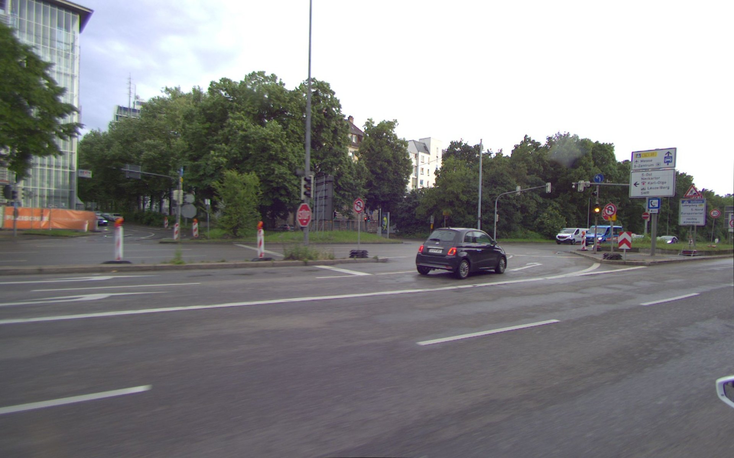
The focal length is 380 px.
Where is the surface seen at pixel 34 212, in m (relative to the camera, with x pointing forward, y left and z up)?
(34.19, 30.43, 1.71)

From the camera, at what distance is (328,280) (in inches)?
363

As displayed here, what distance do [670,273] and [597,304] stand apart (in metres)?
7.93

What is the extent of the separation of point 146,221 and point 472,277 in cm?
6489

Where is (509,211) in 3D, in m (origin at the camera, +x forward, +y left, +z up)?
(49.97, -18.48, 2.57)

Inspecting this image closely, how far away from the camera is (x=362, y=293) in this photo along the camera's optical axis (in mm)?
7743

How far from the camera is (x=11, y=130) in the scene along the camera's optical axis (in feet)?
77.2

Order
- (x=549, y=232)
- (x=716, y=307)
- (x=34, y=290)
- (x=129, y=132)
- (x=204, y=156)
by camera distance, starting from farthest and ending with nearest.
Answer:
(x=129, y=132), (x=549, y=232), (x=204, y=156), (x=716, y=307), (x=34, y=290)

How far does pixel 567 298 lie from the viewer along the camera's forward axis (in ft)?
25.9

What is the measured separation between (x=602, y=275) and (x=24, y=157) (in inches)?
1339

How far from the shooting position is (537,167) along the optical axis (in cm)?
5650

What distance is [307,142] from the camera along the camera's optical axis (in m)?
15.0

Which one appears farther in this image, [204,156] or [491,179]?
[491,179]

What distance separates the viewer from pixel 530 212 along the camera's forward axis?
54.7m

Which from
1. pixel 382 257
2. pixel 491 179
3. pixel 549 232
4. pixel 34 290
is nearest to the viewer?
pixel 34 290

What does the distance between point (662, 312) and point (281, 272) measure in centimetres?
858

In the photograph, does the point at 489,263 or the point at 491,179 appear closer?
the point at 489,263

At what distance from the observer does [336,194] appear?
40352 millimetres

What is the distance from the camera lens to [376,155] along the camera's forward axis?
53.8m

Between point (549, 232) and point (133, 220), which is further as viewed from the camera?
point (133, 220)

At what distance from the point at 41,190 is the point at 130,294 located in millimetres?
44502

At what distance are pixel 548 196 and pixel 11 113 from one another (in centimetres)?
6369

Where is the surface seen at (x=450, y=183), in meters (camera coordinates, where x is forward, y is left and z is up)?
(47.19, -10.18, 5.86)
